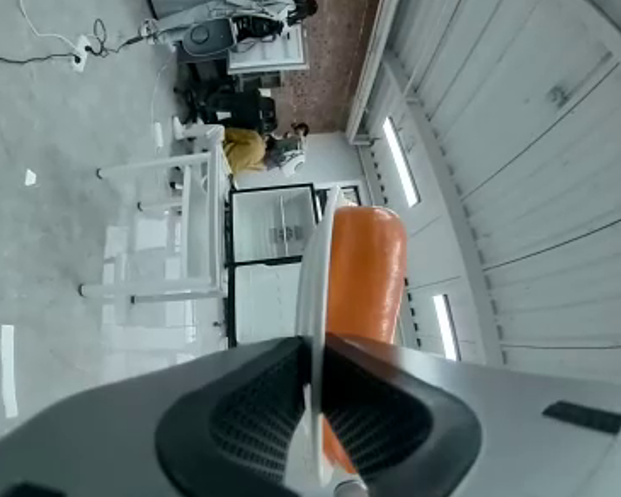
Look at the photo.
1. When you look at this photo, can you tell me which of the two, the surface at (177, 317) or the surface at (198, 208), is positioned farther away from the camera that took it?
The surface at (177, 317)
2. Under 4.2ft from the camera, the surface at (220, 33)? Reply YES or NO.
NO
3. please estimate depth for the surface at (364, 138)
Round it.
15ft
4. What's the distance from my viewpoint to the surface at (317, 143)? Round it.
16ft
